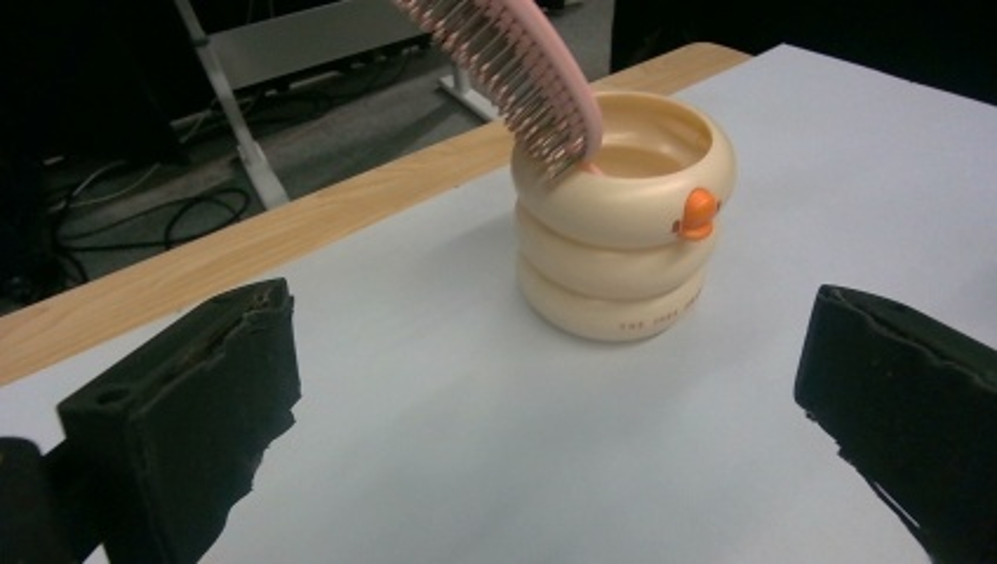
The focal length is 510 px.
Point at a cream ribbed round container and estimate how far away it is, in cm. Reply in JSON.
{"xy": [617, 219], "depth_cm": 20.8}
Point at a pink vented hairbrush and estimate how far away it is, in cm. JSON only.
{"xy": [497, 36], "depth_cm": 16.2}
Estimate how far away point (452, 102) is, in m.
1.802
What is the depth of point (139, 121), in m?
1.339
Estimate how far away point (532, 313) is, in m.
0.289
